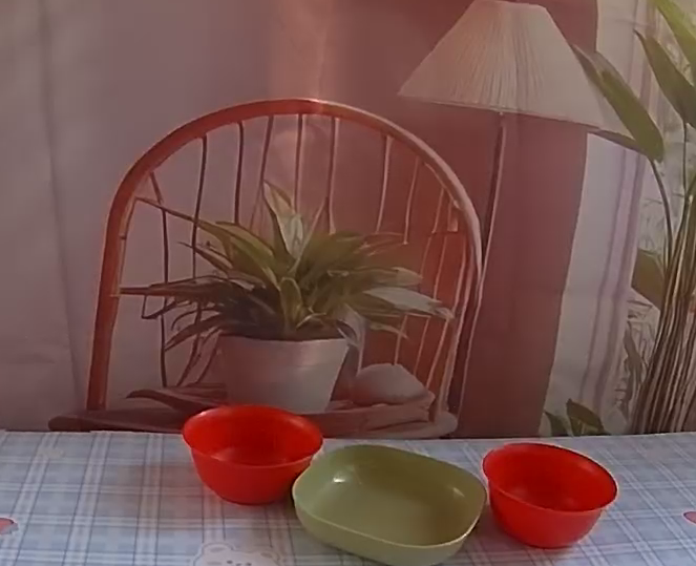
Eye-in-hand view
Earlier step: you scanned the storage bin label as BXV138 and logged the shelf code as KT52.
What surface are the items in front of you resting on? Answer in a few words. A table with a plaid cloth
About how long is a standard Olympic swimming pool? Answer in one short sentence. A standard Olympic swimming pool is 50 metres long.
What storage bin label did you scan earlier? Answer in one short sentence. The storage bin label I scanned was BXV138.
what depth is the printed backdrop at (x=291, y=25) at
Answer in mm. About 715 millimetres
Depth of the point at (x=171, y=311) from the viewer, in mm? About 769 millimetres
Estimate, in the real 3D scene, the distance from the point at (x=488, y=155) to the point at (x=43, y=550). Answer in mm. About 560 millimetres
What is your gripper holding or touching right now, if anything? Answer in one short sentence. No gripper is visible in the photo, and nothing is seen being held or touched.
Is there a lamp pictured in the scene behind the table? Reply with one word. Yes
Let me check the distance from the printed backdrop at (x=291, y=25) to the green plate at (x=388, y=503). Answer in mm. About 435 millimetres
